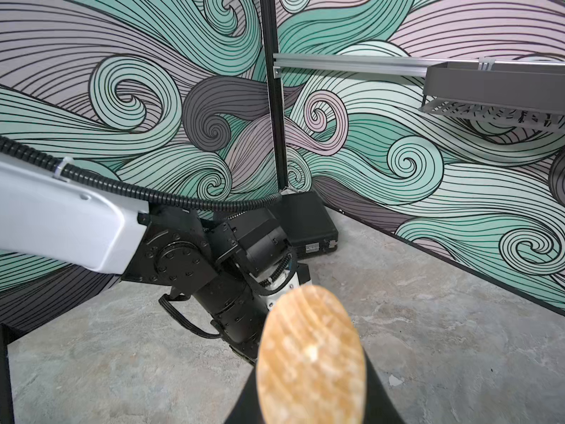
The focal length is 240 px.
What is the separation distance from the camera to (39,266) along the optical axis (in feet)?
1.738

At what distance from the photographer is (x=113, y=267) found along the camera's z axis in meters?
0.203

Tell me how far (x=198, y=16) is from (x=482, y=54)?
597mm

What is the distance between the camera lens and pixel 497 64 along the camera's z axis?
0.359 metres

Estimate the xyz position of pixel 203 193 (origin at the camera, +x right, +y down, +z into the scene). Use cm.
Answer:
(-22.3, -5.2, 72.2)

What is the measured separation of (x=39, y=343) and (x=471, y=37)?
0.928 m

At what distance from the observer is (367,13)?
498 mm

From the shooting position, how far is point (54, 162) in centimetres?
18.1

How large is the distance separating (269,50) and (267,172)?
351mm

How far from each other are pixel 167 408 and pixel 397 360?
36.9 centimetres

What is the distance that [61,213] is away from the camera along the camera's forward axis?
179 millimetres

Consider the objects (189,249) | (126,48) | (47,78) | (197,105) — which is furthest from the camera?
(197,105)

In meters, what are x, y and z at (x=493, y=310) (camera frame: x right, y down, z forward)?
(0.435, 0.190, 0.444)

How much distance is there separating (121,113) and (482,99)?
2.159ft

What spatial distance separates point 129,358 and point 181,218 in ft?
1.169

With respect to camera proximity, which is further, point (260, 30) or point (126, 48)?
point (260, 30)

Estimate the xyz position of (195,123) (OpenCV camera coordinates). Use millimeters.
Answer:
(-219, -213, 642)

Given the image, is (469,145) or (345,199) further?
(345,199)

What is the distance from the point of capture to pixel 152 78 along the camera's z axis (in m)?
0.549

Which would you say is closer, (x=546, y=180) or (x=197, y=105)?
(x=546, y=180)

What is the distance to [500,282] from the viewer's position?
49.9 cm

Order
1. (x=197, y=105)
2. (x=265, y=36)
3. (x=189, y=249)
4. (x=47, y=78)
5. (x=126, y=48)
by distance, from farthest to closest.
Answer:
(x=265, y=36)
(x=197, y=105)
(x=126, y=48)
(x=47, y=78)
(x=189, y=249)

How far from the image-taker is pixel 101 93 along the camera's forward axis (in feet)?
1.657
